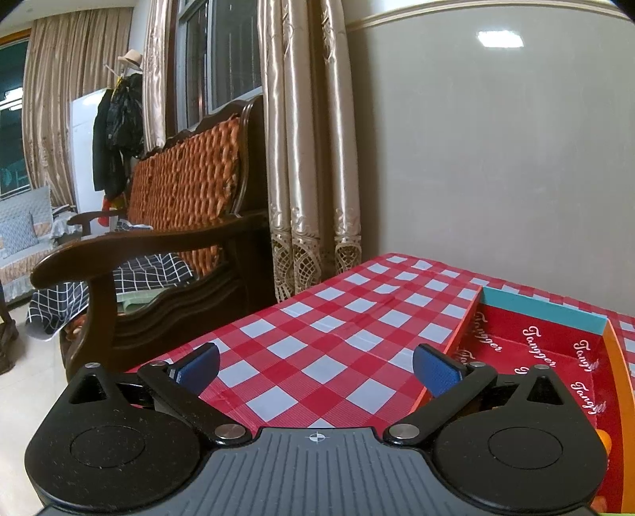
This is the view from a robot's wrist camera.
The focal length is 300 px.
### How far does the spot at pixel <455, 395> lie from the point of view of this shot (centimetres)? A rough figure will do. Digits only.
7

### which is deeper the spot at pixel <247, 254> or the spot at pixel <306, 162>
spot at pixel <247, 254>

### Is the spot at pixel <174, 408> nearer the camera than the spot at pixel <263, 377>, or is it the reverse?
spot at pixel <174, 408>

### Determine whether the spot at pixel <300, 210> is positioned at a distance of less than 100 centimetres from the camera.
yes

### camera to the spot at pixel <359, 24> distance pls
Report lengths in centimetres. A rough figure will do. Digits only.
50

